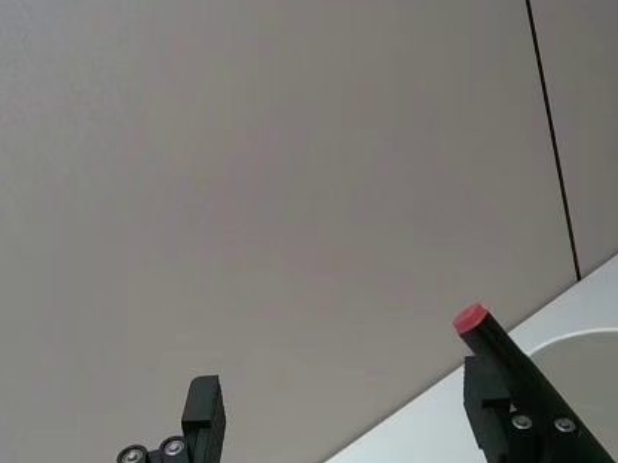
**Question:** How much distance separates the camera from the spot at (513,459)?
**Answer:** 150 mm.

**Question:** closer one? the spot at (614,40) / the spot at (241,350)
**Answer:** The spot at (241,350).

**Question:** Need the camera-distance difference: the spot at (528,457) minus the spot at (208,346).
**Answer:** -186 mm.

